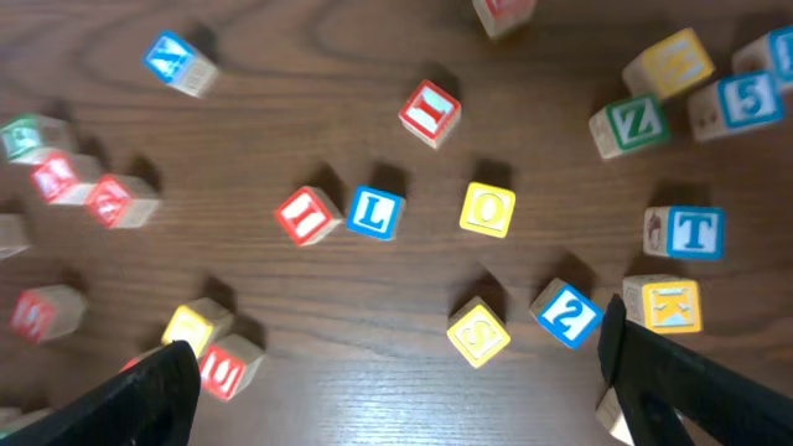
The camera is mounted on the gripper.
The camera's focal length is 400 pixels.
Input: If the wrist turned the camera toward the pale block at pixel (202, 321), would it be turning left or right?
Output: left
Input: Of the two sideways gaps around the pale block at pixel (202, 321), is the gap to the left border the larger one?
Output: no
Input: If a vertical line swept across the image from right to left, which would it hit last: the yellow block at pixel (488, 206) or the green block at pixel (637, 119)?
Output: the yellow block
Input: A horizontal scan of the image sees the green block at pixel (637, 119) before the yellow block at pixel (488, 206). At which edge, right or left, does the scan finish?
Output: left
